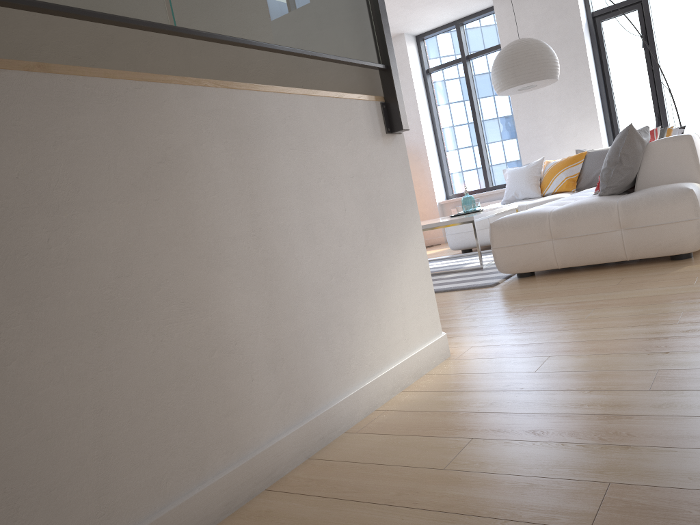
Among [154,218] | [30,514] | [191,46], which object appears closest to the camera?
[30,514]

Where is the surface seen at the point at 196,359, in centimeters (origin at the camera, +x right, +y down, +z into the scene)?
(-36, 23, 143)

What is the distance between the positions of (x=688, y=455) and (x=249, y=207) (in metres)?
1.18

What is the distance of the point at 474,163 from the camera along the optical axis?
871 cm

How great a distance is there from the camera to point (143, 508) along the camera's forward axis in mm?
1266

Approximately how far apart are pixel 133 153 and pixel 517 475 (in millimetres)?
1113

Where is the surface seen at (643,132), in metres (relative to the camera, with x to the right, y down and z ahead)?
(1.95, -0.86, 4.04)

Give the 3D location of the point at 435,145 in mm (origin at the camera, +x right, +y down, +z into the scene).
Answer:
(1250, -1698, 8830)

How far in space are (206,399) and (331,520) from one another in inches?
15.8

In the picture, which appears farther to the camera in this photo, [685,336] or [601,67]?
[601,67]

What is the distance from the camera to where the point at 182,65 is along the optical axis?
7.33 ft

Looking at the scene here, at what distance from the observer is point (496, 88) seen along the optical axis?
5497 millimetres

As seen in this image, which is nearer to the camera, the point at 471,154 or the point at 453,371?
the point at 453,371

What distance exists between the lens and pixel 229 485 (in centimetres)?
144

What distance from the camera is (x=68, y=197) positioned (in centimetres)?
122

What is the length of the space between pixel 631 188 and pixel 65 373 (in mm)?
4253

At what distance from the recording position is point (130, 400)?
127cm

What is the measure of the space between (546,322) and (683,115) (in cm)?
580

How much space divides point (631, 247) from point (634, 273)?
0.78 feet

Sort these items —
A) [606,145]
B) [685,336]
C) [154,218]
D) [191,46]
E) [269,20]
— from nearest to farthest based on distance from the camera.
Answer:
[154,218], [269,20], [685,336], [191,46], [606,145]

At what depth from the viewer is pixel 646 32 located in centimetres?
723

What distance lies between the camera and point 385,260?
85.4 inches

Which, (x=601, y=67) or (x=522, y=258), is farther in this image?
(x=601, y=67)
